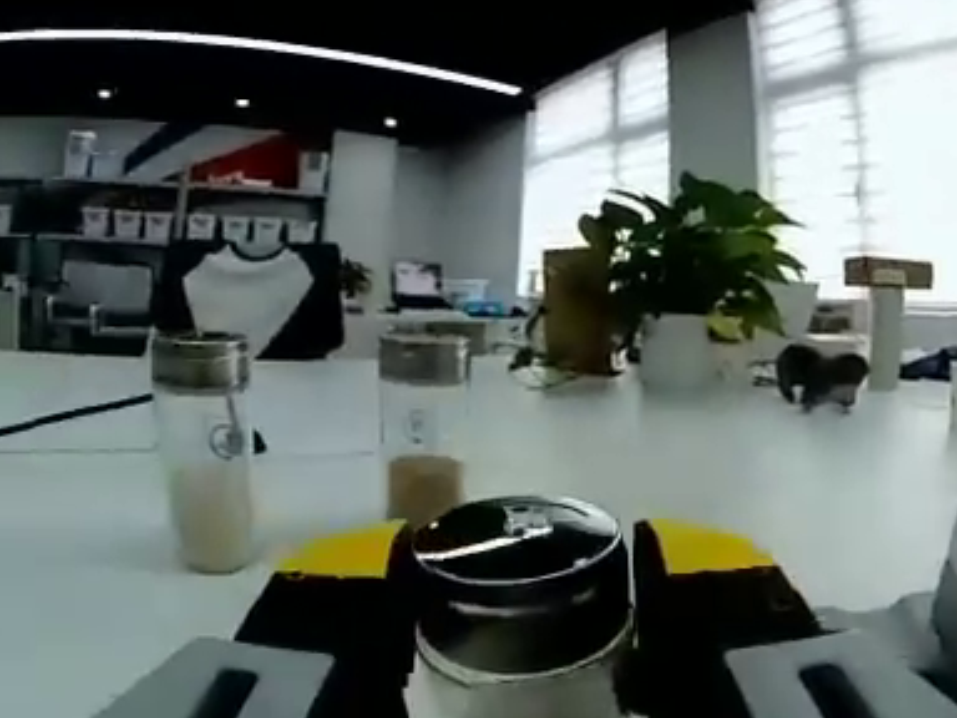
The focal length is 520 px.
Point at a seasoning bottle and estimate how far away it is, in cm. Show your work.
Position in the image: (422, 367)
Endpoints: (382, 430), (462, 430)
Apparent span = 462 − 382 = 80 px
True span ≈ 4.6 cm
Depth = focal length × true span / apparent span = 520 × 4.6 / 80 = 29.9 cm
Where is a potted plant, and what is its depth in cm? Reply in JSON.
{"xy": [699, 263], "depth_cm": 79.5}
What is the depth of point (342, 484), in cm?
36.4
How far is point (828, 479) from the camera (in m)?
0.38
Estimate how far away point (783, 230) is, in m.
2.34
